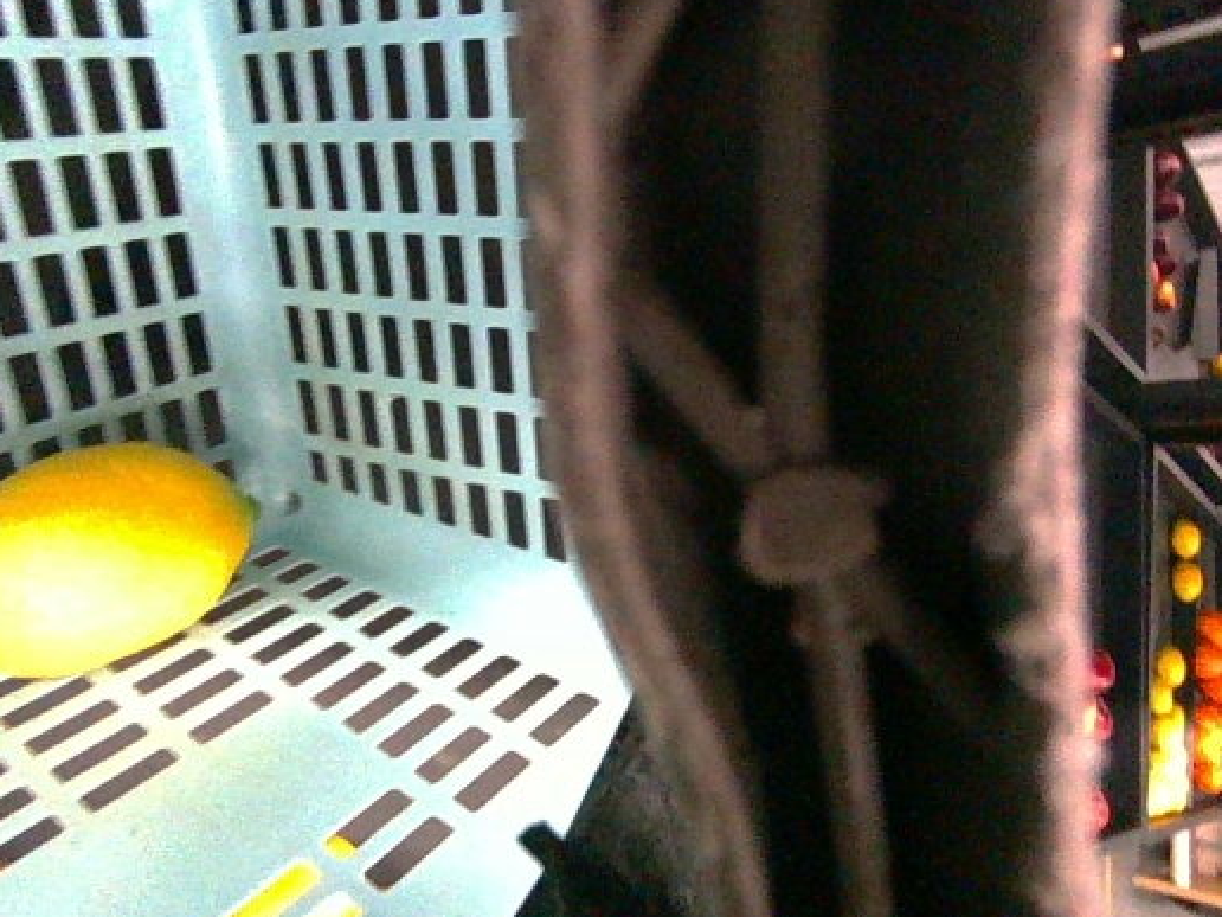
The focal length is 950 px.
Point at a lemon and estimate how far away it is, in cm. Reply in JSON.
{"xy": [84, 555], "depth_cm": 25.2}
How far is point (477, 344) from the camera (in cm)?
28.4
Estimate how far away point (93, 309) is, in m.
0.287
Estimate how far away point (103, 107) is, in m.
0.275
